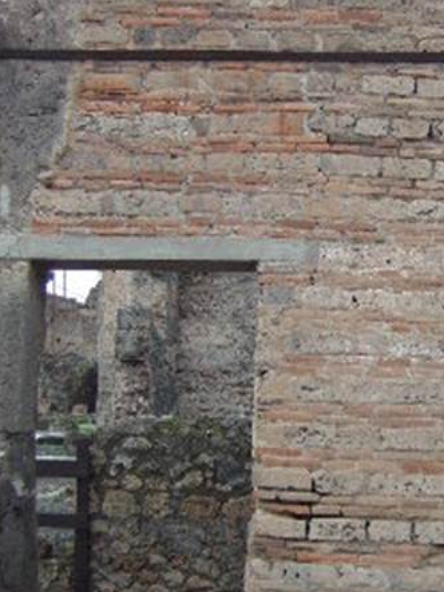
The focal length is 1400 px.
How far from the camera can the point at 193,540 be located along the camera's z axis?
33.6ft

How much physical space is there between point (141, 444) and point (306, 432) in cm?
486

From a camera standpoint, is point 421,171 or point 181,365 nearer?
point 421,171

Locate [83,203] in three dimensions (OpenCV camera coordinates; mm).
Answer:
(-580, -388, 5929)

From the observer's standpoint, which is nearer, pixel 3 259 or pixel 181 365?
pixel 3 259

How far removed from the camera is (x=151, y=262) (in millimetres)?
5886

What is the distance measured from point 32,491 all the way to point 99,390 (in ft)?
38.2

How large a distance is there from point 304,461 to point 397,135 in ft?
4.65

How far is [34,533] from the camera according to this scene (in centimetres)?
612

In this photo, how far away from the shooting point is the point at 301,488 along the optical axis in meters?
5.77

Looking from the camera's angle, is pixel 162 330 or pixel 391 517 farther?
pixel 162 330

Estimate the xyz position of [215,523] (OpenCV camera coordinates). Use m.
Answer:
(-0.04, 1.65, 10.23)

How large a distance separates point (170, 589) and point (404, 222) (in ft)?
17.0

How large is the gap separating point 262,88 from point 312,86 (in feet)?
0.69

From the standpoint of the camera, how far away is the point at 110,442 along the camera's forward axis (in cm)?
1055

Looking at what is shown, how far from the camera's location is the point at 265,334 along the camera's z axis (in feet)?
19.1

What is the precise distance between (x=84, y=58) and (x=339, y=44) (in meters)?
1.08

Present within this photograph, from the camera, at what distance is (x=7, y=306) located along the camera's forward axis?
5984 mm

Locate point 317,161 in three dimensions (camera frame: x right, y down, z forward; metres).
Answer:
(0.40, -0.57, 5.87)

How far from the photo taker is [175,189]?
5896mm

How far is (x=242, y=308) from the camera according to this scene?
17.3 m
